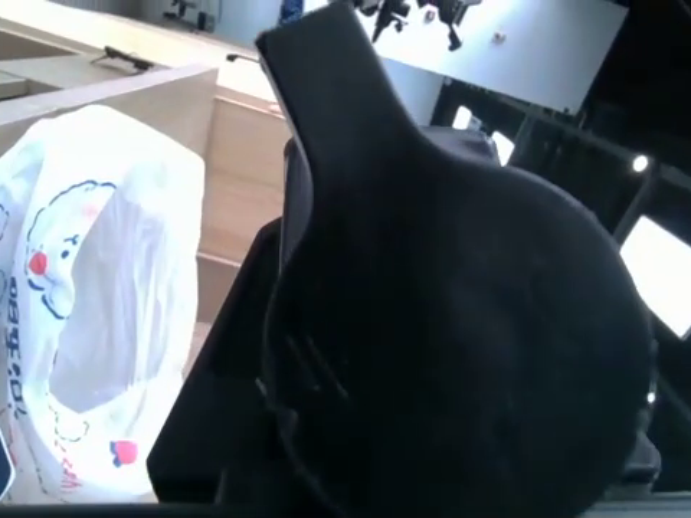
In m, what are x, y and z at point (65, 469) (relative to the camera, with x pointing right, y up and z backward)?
(-0.205, -0.155, -0.333)

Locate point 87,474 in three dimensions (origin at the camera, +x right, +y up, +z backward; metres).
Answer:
(-0.200, -0.167, -0.354)

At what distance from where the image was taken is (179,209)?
16.40 inches

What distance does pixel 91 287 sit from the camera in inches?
17.68

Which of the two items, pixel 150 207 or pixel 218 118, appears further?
pixel 218 118

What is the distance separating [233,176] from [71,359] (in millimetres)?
450

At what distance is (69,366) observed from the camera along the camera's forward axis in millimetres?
465

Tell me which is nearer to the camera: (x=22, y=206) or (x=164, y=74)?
(x=22, y=206)

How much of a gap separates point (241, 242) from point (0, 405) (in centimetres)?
57.1

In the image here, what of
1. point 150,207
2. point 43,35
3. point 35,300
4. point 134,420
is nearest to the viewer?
point 35,300

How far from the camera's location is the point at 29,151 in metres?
0.29

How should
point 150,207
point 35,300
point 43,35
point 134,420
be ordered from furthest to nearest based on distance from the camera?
point 43,35, point 134,420, point 150,207, point 35,300

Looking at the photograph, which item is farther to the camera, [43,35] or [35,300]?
[43,35]

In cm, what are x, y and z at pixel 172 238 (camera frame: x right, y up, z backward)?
(-16.3, 2.0, -43.5)

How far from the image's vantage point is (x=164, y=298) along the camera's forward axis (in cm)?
47.6

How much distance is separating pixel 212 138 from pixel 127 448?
0.55 meters

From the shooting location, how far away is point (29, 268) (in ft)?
0.92

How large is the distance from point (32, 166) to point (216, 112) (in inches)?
20.86

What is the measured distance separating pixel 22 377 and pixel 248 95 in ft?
1.99

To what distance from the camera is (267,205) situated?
85.2 centimetres

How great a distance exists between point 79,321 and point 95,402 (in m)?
0.10

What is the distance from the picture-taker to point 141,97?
1.552 ft

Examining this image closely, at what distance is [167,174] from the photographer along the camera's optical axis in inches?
15.07
